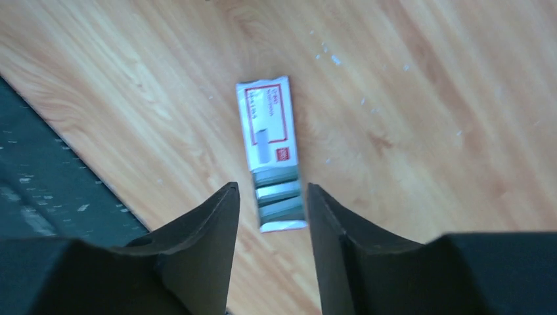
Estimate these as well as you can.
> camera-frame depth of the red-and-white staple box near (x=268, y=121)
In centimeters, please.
Approximately 21.2 cm.
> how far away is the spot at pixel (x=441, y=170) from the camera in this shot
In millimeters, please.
I'd say 231 mm.
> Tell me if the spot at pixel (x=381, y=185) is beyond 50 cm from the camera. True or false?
False
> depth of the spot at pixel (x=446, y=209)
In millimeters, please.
It's roughly 239 mm from the lens.
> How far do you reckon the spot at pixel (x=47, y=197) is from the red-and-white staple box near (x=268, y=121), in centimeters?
roughly 20.2 cm
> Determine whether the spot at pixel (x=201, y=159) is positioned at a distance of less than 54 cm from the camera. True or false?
True
